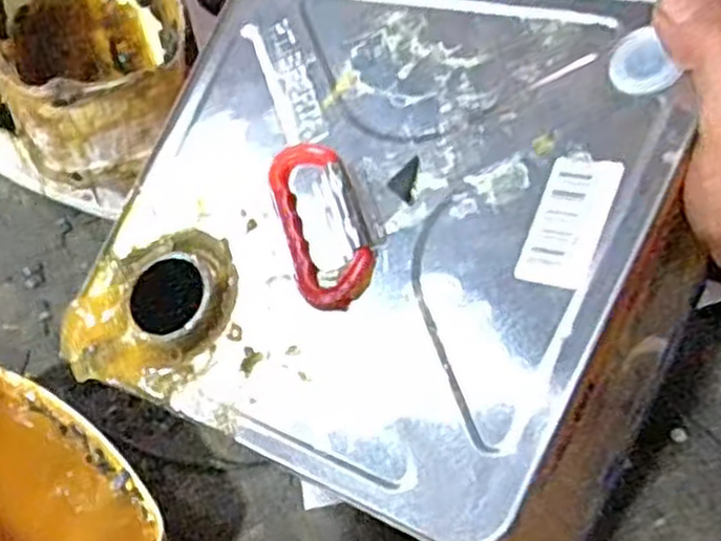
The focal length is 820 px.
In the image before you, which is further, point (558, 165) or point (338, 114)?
point (338, 114)

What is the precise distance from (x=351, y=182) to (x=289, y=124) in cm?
4.8

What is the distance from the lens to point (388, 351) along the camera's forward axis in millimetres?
349

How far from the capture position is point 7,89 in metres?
0.475

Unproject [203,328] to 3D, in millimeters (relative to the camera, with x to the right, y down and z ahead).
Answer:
(-75, 27, 378)

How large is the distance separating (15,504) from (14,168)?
0.266 m

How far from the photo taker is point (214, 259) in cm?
39.1

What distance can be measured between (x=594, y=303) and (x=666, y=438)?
0.391m

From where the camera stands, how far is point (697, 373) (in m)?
0.686

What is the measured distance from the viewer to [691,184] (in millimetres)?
351

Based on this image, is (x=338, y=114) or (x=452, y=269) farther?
(x=338, y=114)

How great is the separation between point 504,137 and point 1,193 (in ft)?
1.519

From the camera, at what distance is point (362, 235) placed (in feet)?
1.212

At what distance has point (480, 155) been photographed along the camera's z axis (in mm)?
368

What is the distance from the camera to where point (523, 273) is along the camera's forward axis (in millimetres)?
344

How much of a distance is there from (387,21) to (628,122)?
12.3 cm

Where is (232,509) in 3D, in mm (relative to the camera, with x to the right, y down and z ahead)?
(-93, 175, 578)

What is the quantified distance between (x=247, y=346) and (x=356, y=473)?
7.8 cm

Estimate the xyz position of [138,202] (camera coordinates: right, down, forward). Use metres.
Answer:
(-0.115, -0.035, 0.412)

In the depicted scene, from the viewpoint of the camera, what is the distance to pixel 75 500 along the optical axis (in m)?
0.535

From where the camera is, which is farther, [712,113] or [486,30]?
[486,30]
